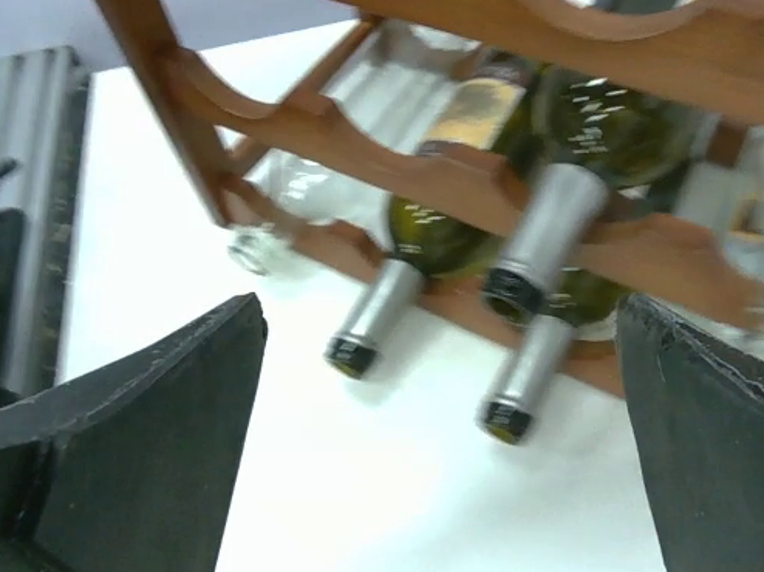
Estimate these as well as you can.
the depth move for the wine bottle near (x=582, y=305) to reach the wine rack near (x=733, y=54), relative to the camera, is closer
To reach the horizontal middle of the picture, the wine bottle near (x=582, y=305) must slide left.
The correct sideways move for the gripper to avoid the wine rack near (x=733, y=54) is to the left.
Looking at the image, the wine bottle near (x=582, y=305) is positioned relative to the wine rack near (x=733, y=54) in this vertical direction: down.
